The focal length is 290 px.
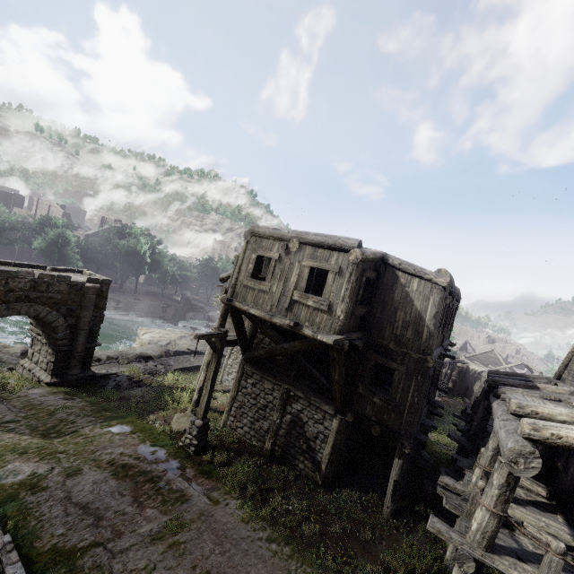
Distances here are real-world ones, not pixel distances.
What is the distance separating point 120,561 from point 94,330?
12.6 meters

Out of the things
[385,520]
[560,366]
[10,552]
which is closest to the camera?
[10,552]

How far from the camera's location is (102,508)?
748 cm

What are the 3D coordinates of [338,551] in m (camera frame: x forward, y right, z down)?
(7.90, 1.42, 7.27)

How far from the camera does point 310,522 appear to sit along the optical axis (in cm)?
866

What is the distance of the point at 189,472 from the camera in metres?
9.48

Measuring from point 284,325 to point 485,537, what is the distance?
6.67 m

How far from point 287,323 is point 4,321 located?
3495cm

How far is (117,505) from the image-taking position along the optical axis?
766 cm

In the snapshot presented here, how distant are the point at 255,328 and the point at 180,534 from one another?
24.0 feet

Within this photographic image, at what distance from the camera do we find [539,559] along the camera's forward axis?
5.94m

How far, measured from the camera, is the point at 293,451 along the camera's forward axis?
11.2 metres

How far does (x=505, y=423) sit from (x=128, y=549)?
916 cm

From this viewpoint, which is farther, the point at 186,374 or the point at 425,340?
the point at 186,374

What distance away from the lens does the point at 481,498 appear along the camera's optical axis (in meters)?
6.02

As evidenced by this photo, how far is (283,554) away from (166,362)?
18.0 m

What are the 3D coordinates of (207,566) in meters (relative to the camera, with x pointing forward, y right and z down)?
(6.56, -1.81, 6.39)

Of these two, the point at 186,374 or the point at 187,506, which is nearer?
the point at 187,506

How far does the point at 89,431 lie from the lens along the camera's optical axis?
10641mm

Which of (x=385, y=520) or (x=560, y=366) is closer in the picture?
(x=385, y=520)

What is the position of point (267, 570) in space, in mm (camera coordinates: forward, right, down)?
(6746, -453, 6672)

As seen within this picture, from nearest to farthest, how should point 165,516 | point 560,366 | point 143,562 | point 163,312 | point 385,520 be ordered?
point 143,562
point 165,516
point 385,520
point 560,366
point 163,312

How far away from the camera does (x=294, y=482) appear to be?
10305 mm
